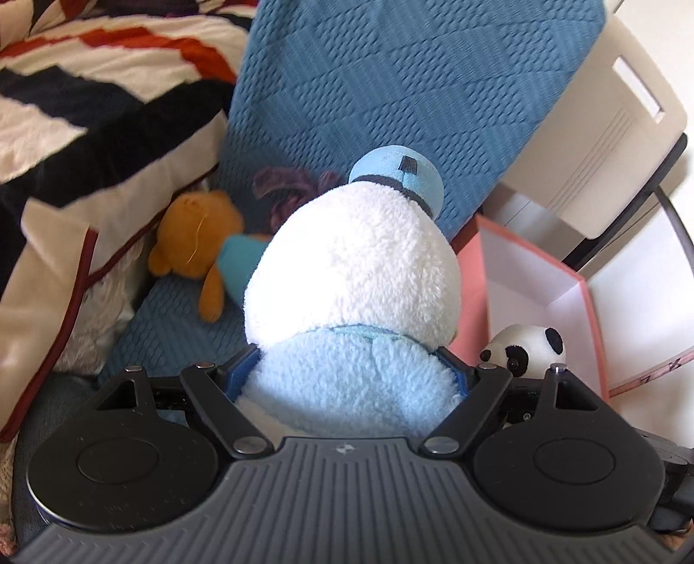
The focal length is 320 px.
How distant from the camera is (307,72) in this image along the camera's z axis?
35.0 centimetres

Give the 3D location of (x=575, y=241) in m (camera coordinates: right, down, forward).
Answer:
(0.502, -0.076, 0.582)

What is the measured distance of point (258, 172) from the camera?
47.3 cm

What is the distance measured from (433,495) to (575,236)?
2.389 ft

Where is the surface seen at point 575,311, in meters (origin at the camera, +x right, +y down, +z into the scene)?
(0.491, 0.077, 0.567)

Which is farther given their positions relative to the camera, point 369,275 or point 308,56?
point 308,56

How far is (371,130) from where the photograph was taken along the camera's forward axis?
39.9 cm

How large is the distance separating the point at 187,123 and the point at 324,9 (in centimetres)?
23.7

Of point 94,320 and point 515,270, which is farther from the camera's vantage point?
point 515,270

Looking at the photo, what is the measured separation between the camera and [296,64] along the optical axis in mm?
340

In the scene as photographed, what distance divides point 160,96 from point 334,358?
0.430 meters

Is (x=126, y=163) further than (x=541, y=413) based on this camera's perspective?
Yes

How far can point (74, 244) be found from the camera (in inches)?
8.75

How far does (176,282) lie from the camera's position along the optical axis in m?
0.423

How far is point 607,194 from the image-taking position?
0.436 meters

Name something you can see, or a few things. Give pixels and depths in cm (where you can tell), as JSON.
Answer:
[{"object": "white chair", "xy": [607, 122]}, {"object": "teal shirt", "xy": [242, 264], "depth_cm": 39.5}, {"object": "big white duck plush", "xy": [351, 278], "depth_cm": 11.8}, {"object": "panda", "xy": [527, 345]}, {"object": "striped blanket", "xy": [87, 100]}]

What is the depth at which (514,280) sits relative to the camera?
581 mm

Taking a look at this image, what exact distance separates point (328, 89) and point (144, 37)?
1.417 ft
